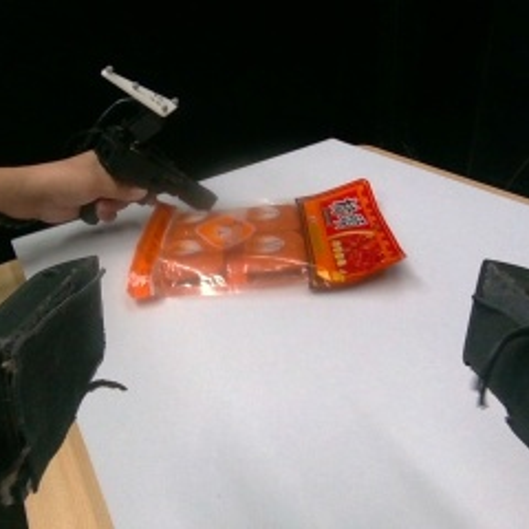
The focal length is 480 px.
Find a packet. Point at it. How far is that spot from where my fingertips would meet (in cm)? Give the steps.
Where the fingertips would meet: pixel (274, 291), depth ~ 11.2 cm
Packet: pixel (314, 239), depth ~ 47.5 cm
Ahead = object depth - fingertip depth = 47.5 - 11.2 = 36.3 cm
Right of the fingertips ~ 6.7 cm
Down from the fingertips ~ -3.1 cm
Distance = sqrt(ahead**2 + right**2 + down**2) = sqrt(36.3**2 + 6.7**2 + (-3.1)**2) = 37.0 cm
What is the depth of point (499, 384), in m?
0.087
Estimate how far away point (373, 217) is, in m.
0.481
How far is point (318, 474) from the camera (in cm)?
28.1
